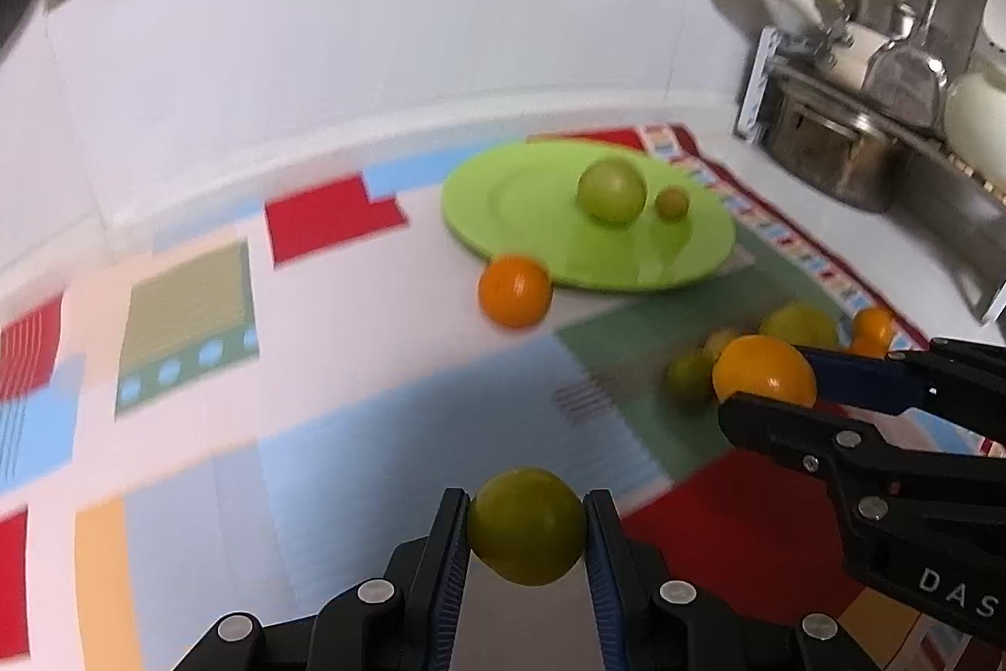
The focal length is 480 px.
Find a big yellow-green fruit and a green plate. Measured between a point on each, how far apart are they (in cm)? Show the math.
Big yellow-green fruit: at (524, 521), depth: about 10.3 cm
Green plate: at (507, 199), depth: about 35.0 cm
Difference in the image plane: about 17.2 cm
Depth difference = 35.0 - 10.3 = 24.7 cm
Total distance = sqrt(difference in the image plane^2 + depth difference^2) = sqrt(17.2^2 + 24.7^2) = 30.1 cm
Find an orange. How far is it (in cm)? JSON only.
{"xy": [757, 364], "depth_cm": 14.3}
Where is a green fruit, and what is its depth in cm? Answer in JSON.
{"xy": [610, 185], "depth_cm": 30.7}
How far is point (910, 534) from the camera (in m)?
0.069
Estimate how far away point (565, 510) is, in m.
0.107
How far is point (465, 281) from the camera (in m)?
0.292
